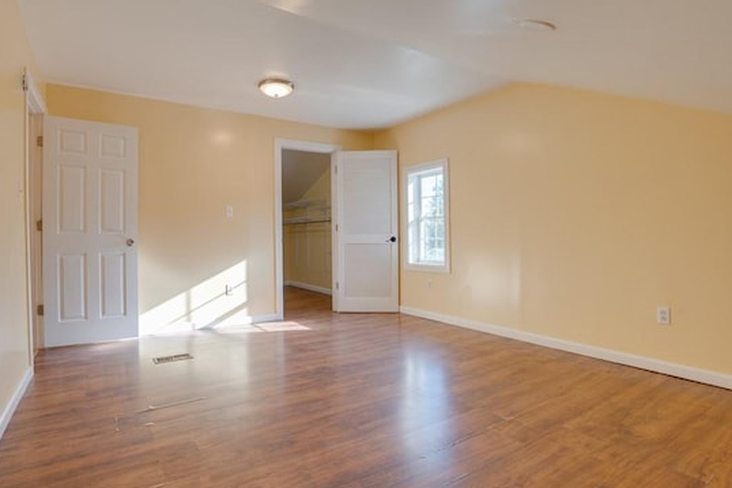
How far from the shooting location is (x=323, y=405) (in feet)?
7.44

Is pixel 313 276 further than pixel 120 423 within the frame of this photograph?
Yes

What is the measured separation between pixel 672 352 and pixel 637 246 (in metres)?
0.74

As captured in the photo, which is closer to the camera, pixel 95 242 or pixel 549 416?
pixel 549 416

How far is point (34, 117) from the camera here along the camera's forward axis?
3264 mm

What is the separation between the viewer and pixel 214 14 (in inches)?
94.8

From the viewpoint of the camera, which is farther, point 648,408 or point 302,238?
point 302,238

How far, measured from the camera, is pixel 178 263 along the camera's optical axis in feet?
13.3

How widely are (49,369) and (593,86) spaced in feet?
14.2

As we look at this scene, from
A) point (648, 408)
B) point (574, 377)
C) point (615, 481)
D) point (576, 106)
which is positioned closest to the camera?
point (615, 481)

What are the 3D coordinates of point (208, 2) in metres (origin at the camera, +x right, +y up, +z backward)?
(-0.90, 1.39, -2.28)

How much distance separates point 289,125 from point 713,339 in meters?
4.20

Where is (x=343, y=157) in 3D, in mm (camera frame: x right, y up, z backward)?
(-291, 1084, -5086)

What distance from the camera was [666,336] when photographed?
2941 mm

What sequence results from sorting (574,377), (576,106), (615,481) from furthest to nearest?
(576,106), (574,377), (615,481)

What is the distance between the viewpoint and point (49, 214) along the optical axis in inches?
131

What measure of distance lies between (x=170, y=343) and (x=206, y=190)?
1579mm

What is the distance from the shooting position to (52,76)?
330cm

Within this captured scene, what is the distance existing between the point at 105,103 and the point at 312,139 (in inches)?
86.1

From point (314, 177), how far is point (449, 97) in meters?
3.39

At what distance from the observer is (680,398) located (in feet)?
8.15

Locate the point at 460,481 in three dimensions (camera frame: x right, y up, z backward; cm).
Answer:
(36, -91, -160)

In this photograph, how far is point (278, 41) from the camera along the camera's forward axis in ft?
9.12
